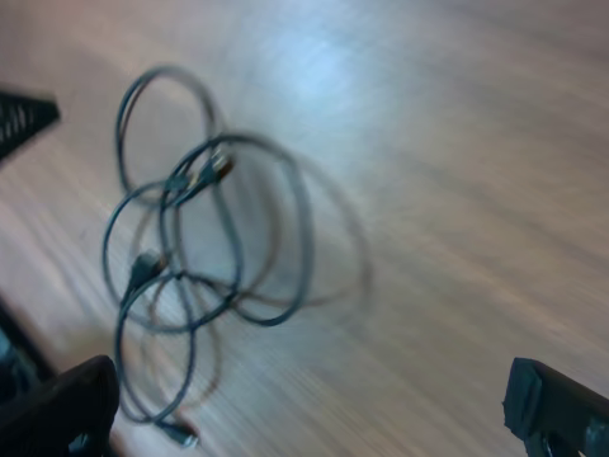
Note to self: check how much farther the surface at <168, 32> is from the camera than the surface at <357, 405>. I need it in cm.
10.2 centimetres
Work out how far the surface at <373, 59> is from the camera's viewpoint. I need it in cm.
30.5 centimetres
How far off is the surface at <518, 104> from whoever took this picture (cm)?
25.6 centimetres
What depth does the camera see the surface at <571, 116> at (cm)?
24.2 centimetres
